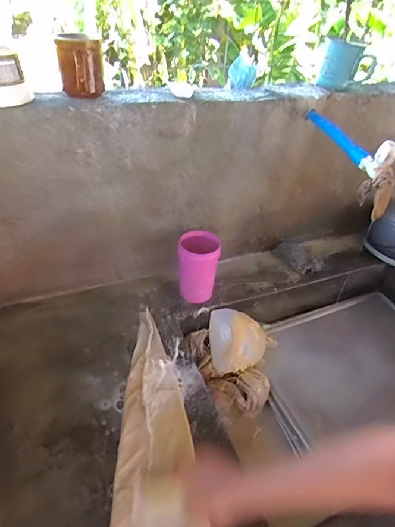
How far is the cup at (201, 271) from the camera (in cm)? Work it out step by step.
Endpoints: (199, 230), (199, 303)
Real size ≈ 16.1 cm
Apparent size = 303 − 230 = 73 px
Focal length ≈ 360 px
Depth = focal length × real size ÷ apparent size = 360 × 16.1 ÷ 73 = 79.4 cm
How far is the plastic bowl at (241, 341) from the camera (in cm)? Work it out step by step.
Endpoints: (227, 308), (227, 373)
Real size ≈ 14.6 cm
Apparent size = 373 − 308 = 65 px
Depth = focal length × real size ÷ apparent size = 360 × 14.6 ÷ 65 = 80.9 cm
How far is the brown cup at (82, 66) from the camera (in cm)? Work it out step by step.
Endpoints: (79, 33), (79, 98)
Real size ≈ 10.5 cm
Apparent size = 98 − 33 = 65 px
Depth = focal length × real size ÷ apparent size = 360 × 10.5 ÷ 65 = 58.2 cm
